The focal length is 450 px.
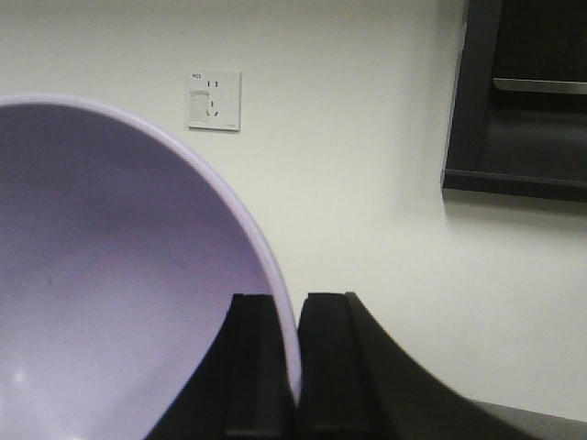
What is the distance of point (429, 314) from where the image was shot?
66.7 cm

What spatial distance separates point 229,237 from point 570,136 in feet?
1.772

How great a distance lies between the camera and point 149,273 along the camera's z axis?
0.528 feet

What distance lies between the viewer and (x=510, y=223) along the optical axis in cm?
62.0

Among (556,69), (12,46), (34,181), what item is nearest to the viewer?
(34,181)

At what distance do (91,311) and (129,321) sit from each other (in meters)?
0.014

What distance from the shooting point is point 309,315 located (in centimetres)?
9.8

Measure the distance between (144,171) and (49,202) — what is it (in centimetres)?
3.8

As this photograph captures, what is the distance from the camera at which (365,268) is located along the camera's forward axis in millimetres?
680

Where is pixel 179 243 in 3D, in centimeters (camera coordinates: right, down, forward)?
(-3.9, 1.3, 15.4)

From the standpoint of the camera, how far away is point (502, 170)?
0.563m

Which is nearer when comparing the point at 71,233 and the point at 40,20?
the point at 71,233

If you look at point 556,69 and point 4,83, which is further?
point 4,83

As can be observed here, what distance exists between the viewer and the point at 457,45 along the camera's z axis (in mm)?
605

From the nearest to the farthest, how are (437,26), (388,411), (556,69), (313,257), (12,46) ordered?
(388,411), (556,69), (437,26), (313,257), (12,46)

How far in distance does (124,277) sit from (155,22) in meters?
0.637

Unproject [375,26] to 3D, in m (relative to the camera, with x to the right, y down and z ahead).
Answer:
(0.111, -0.246, 0.624)

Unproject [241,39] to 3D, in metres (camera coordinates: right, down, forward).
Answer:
(-0.077, -0.244, 0.671)

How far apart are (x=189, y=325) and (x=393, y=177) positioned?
0.530 meters

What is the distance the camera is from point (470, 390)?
669 mm

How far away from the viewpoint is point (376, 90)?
63.7 cm

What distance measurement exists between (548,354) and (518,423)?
0.336ft

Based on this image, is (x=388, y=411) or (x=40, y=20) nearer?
(x=388, y=411)
